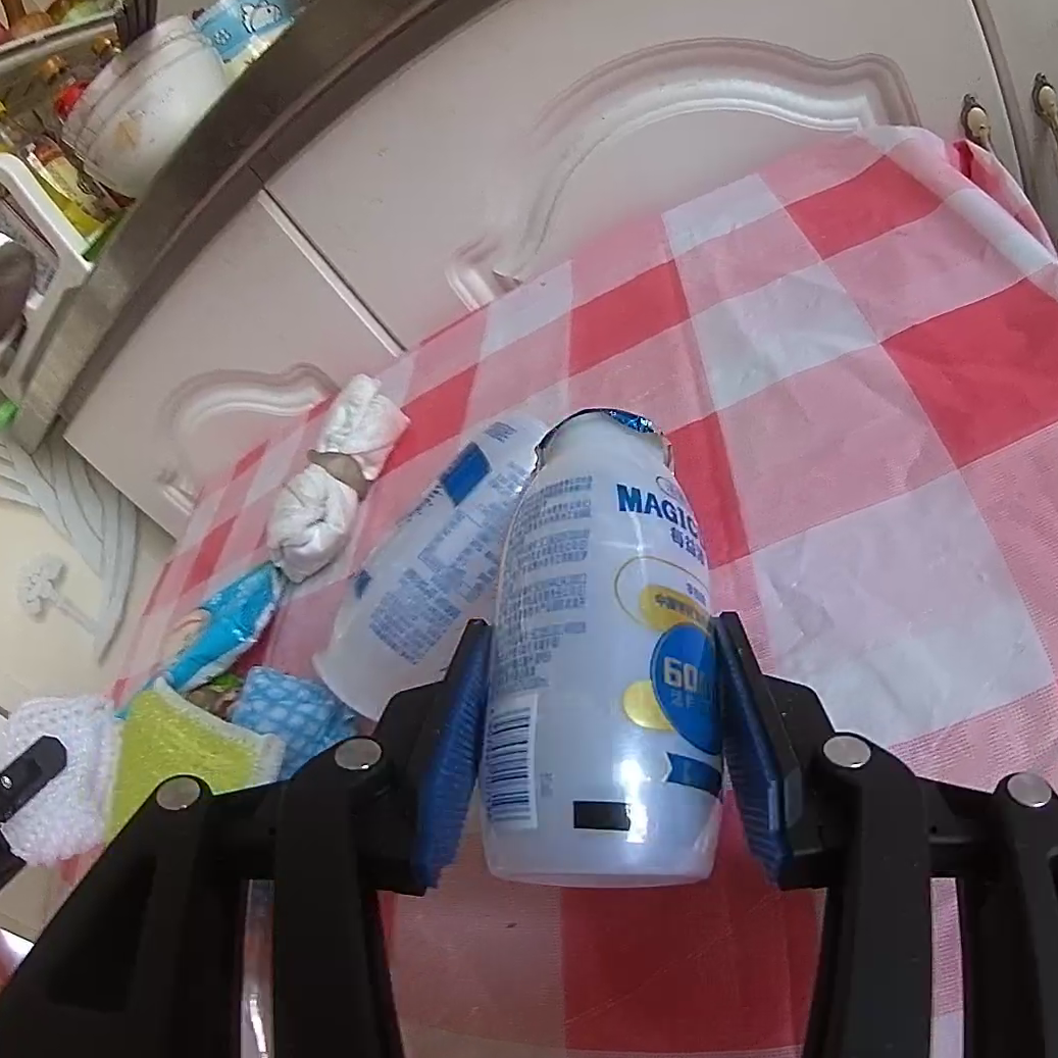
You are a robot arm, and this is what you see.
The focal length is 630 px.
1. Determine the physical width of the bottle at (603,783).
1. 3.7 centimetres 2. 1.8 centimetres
1
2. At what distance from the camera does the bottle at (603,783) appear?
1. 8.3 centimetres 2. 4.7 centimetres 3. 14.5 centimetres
1
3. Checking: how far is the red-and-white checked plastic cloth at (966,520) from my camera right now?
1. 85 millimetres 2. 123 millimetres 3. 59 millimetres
2
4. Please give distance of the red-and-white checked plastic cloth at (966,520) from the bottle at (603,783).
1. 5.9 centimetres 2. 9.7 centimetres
2
